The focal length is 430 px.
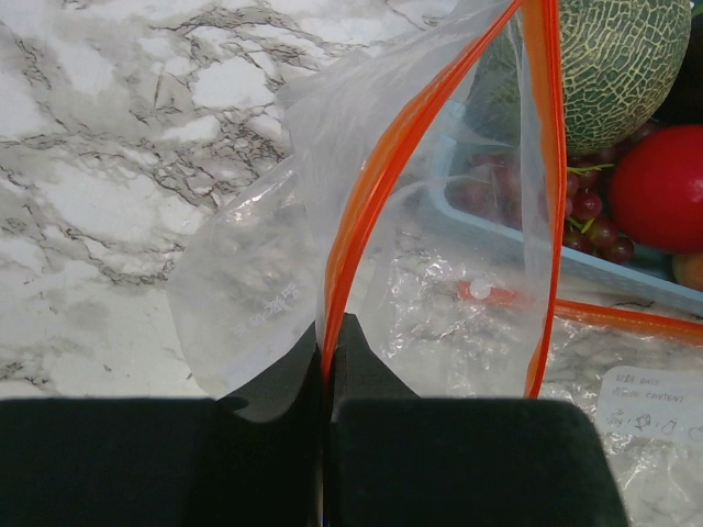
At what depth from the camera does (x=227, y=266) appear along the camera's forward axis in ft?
1.002

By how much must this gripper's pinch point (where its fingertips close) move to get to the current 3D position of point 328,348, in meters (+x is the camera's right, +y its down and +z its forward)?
(0.001, 0.001, -0.041)

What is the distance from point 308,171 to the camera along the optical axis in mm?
312

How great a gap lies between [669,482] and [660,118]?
0.900 ft

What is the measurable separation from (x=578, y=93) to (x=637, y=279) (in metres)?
0.114

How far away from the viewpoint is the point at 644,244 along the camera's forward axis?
0.903 feet

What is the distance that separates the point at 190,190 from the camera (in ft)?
1.006

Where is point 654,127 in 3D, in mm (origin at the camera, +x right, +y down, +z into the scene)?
(200, -95, 285)

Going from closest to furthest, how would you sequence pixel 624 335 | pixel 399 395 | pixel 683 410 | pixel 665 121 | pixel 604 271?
pixel 399 395 → pixel 604 271 → pixel 665 121 → pixel 683 410 → pixel 624 335

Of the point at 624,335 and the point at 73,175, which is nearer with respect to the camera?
the point at 73,175

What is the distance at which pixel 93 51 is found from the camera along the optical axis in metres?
0.305

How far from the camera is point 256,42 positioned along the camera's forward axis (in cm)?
31.9

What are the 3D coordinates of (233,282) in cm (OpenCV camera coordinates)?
(-8.7, 0.9, 30.5)

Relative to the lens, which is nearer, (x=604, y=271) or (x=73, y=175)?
(x=604, y=271)

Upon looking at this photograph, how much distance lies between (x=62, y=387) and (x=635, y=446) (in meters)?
0.423

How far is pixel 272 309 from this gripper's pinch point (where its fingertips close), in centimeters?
16.7

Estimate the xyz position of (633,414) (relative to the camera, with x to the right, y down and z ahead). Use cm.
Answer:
(20.2, 10.5, 30.9)

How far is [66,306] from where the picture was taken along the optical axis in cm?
29.3

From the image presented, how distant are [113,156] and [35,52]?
0.300 feet

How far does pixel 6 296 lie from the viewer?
28.9cm

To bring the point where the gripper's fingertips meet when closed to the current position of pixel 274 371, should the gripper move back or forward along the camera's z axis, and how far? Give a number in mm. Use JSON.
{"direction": "back", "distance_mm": 56}

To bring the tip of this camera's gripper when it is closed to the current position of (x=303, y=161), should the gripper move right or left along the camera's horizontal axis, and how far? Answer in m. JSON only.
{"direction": "left", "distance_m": 0.031}

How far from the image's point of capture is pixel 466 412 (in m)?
0.033

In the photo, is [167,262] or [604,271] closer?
[604,271]

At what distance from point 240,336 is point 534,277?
0.735ft

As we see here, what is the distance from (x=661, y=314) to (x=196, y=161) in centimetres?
37.3

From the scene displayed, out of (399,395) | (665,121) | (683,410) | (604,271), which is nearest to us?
(399,395)
